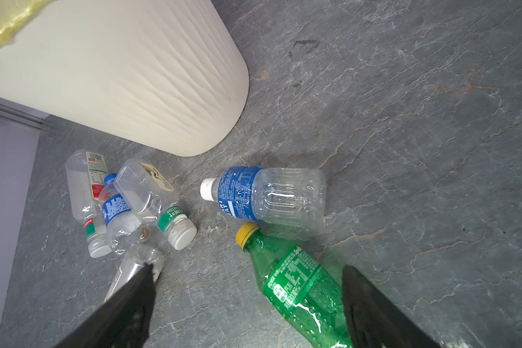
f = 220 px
Query: Is the green bottle at x=296, y=284 inside a full-height crop that spans from the image's left edge to the gripper?
[A] yes
[B] no
Result: B
Query: Compared with the Pocari bottle at x=277, y=196, does the green bottle at x=296, y=284 have more room between it and the photo's bottom edge?
[A] no
[B] yes
Result: A
